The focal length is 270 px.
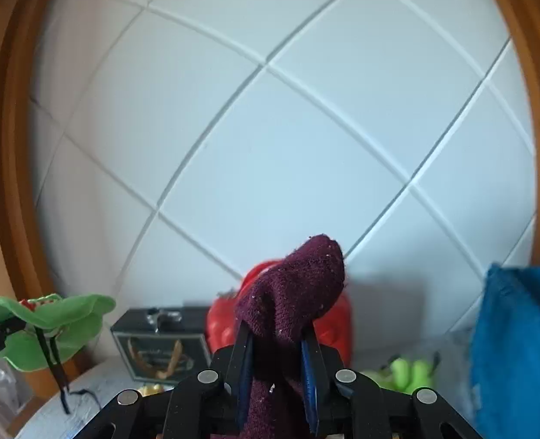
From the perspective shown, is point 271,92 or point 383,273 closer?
point 271,92

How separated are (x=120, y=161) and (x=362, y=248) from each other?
1.989 feet

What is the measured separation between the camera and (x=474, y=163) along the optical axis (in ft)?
1.727

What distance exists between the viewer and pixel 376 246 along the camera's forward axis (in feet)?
1.893

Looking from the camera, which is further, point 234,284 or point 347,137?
point 234,284

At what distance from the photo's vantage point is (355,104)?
52.5 cm

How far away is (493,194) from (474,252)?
6.80 inches

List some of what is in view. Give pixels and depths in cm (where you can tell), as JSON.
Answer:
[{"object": "black box", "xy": [160, 344], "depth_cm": 51.0}, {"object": "dark purple sock", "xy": [281, 305]}, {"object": "white tiled wall", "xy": [281, 132], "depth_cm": 54.4}]

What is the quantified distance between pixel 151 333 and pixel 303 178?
0.475m

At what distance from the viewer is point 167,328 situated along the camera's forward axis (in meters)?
0.523

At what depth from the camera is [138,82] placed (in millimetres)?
529

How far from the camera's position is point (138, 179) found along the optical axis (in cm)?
57.1

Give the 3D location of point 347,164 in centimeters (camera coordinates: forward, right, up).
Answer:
(54.9, 16.4, 12.0)

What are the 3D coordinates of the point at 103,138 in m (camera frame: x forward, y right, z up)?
(0.554, -0.413, 0.215)

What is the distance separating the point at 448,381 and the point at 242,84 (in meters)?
0.808

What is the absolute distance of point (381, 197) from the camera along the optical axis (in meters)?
0.557

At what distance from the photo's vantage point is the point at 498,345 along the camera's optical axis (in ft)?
0.819
